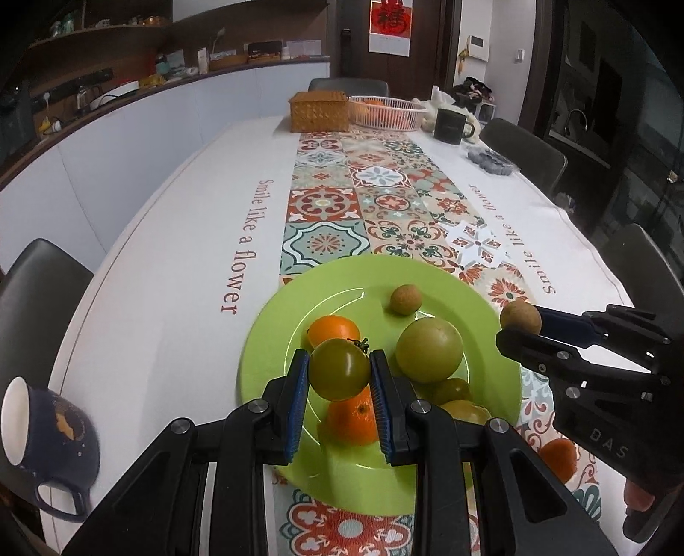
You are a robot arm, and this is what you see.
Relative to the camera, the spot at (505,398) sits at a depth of 16 centimetres.
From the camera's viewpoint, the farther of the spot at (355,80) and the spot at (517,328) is the spot at (355,80).
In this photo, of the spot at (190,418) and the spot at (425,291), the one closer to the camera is the spot at (190,418).
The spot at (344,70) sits 150 centimetres from the camera.
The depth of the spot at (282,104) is 134 centimetres.
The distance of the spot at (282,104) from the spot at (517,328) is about 178 centimetres.
